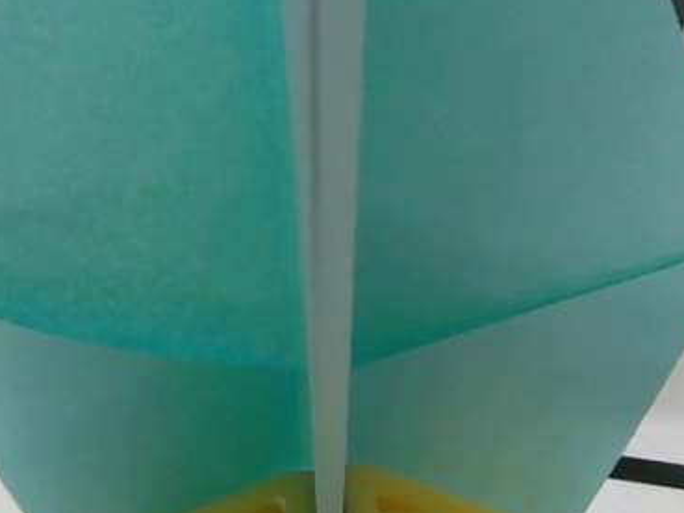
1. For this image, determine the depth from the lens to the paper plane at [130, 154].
3.9 in
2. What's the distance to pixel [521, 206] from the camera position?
3.8 in
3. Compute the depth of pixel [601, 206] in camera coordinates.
3.8 in
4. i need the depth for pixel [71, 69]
3.8 in
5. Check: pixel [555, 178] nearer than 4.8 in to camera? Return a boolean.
True
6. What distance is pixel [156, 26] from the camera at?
3.7 in
